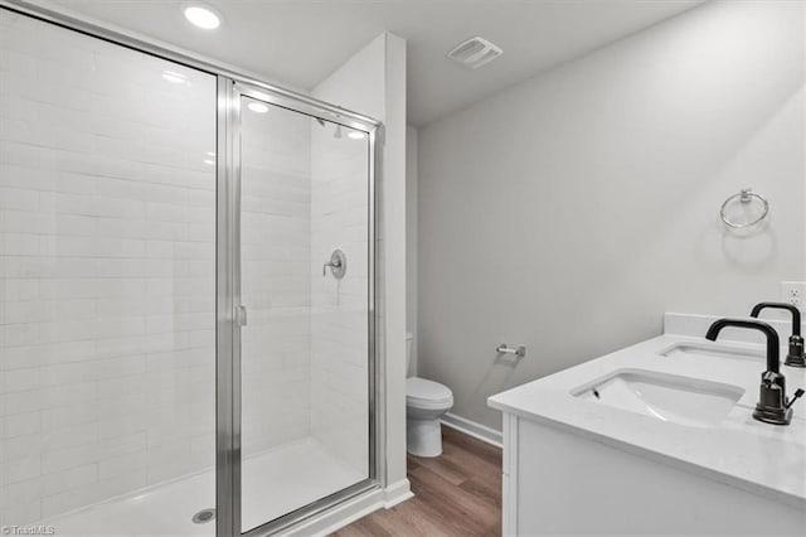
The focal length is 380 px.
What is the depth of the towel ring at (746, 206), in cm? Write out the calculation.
Opposite edges: (719, 210), (769, 210)
Actual size ~ 21.3 cm
Size in pixels = 769 - 719 = 50 px
Distance from the camera = focal length * actual size / size in pixels = 380 * 21.3 / 50 = 161.9 cm
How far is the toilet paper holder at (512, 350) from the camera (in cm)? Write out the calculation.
Opposite edges: (496, 348), (526, 352)
Actual size ~ 19.7 cm
Size in pixels = sqrt((526 - 496)**2 + (352 - 348)**2) = 30 px
Distance from the camera = focal length * actual size / size in pixels = 380 * 19.7 / 30 = 249.5 cm
